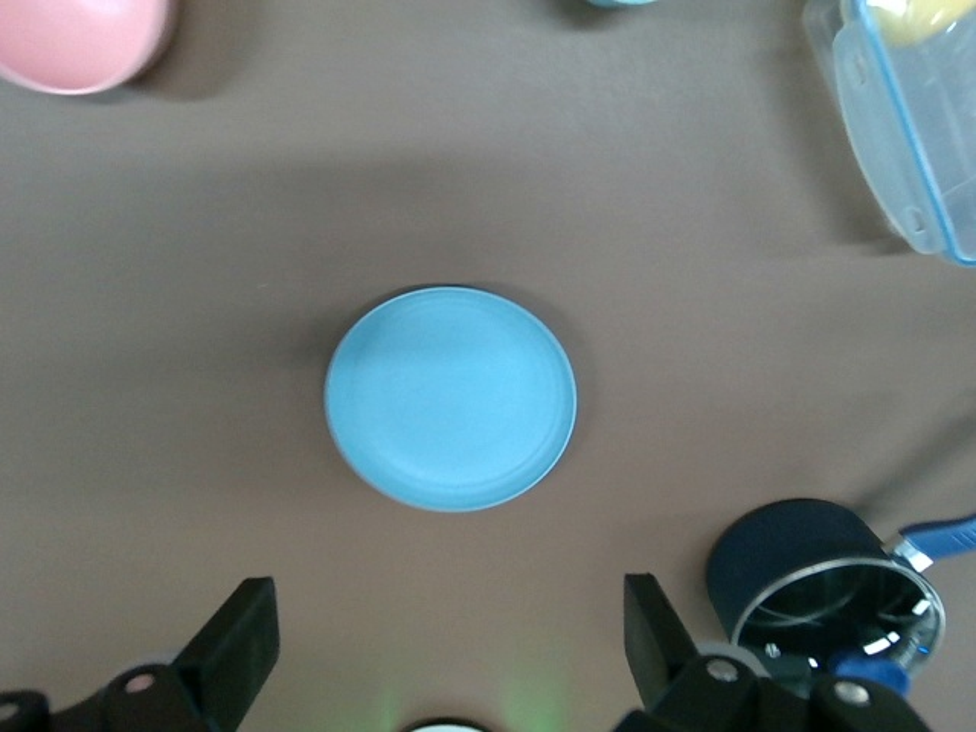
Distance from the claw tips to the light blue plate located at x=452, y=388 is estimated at 12.9 in.
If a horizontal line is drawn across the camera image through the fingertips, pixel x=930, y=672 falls below it.
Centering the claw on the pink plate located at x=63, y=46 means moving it 10.4 in left and 9.5 in up.
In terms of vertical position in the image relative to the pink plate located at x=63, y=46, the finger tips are further down.
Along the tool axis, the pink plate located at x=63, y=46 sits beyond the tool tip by 9.7 in.
